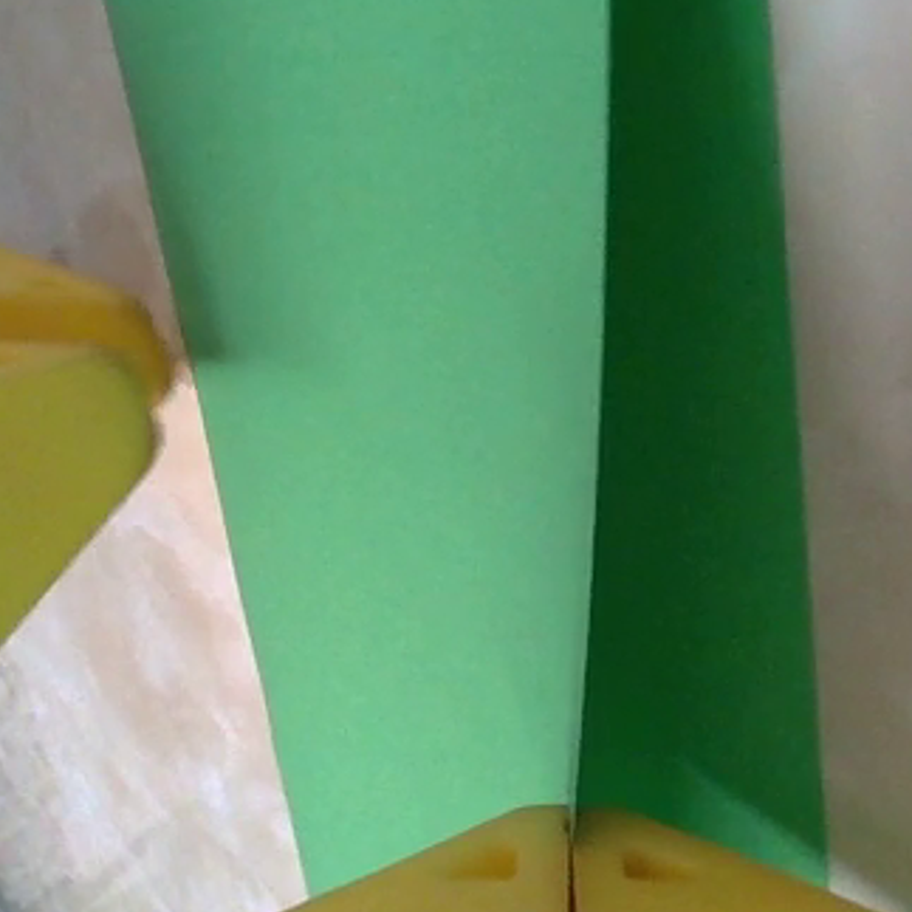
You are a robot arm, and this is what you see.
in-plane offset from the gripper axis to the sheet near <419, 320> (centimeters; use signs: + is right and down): -1.5, -3.5
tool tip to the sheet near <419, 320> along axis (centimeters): 3.8
